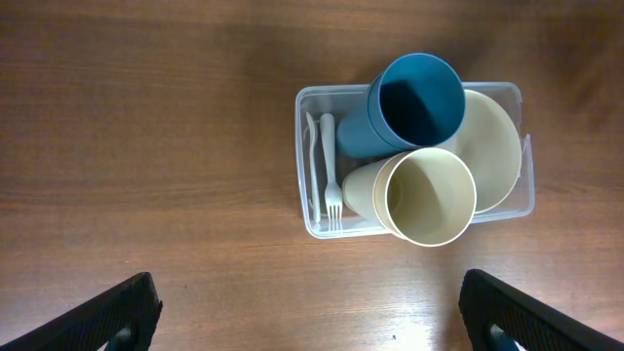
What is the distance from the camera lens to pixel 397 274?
0.489 meters

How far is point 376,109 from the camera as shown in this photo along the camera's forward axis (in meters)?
0.290

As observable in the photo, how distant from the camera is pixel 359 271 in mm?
479

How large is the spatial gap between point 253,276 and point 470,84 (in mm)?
401

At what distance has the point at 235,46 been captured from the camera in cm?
47.7

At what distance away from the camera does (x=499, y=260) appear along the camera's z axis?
52.0 centimetres

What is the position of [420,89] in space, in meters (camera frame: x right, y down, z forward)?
(0.120, -0.097, 0.351)

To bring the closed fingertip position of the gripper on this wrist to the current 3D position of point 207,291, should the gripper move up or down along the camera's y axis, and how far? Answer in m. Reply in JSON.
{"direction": "down", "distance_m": 0.127}

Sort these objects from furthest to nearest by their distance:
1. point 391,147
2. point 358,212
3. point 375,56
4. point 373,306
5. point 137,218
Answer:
point 375,56
point 373,306
point 137,218
point 358,212
point 391,147

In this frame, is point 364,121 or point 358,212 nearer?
point 364,121

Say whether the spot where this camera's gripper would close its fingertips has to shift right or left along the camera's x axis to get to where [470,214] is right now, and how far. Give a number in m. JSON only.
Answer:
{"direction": "right", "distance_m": 0.147}

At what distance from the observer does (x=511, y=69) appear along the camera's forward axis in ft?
1.824

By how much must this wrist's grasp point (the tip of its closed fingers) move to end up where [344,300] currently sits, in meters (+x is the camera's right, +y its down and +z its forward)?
(0.048, 0.152, 0.377)

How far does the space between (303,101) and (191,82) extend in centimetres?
18.3

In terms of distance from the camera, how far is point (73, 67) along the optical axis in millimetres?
437

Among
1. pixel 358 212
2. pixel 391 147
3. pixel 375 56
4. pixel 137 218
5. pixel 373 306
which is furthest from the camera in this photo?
pixel 375 56

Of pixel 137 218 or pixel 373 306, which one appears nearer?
pixel 137 218

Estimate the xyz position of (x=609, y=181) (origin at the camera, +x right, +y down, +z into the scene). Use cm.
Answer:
(54.0, 1.0, 56.9)

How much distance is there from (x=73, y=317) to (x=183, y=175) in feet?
1.333

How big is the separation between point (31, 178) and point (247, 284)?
32.0cm

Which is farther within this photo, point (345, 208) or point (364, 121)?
point (345, 208)

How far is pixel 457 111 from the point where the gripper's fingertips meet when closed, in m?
0.279

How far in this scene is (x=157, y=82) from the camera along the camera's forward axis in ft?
1.488

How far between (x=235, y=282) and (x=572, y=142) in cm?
62.6

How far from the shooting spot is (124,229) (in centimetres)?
43.0

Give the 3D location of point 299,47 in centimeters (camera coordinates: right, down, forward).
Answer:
(-2.1, -20.2, 49.4)

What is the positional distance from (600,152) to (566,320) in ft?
2.287
